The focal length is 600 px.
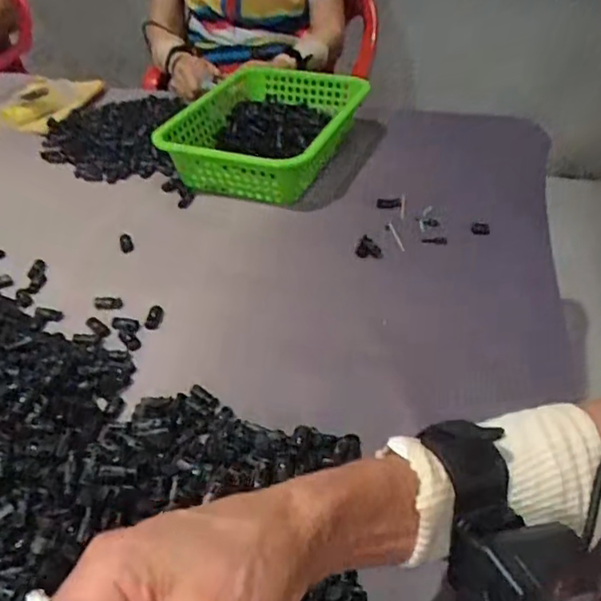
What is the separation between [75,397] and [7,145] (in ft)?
1.907

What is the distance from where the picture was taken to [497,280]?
1394mm

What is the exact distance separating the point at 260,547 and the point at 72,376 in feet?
1.174

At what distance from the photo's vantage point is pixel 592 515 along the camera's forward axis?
0.312m

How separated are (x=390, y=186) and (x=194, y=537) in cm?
90.6

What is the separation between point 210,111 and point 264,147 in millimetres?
92

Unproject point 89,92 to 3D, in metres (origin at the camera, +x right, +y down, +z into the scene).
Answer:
(-0.359, -0.355, 1.016)

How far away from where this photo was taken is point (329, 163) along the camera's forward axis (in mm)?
825

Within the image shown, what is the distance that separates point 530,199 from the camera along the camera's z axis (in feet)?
4.746

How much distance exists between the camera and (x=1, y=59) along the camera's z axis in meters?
1.238

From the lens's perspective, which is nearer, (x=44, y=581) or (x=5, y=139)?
(x=44, y=581)

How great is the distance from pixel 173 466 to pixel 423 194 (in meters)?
0.828

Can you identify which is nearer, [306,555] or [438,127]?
[306,555]

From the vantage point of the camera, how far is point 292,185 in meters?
0.769

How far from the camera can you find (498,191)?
139.7cm

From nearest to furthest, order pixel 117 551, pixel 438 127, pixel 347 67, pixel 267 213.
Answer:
1. pixel 117 551
2. pixel 267 213
3. pixel 438 127
4. pixel 347 67

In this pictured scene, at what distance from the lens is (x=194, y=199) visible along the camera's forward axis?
0.779 metres

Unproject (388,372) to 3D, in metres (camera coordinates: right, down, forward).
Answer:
(0.188, 0.155, 1.281)

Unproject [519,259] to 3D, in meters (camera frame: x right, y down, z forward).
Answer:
(0.526, -0.099, 1.436)

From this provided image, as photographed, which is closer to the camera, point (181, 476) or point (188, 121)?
point (181, 476)

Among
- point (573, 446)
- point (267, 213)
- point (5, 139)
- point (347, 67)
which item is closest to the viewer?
point (573, 446)

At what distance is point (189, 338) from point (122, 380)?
252mm

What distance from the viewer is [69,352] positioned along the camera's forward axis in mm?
548
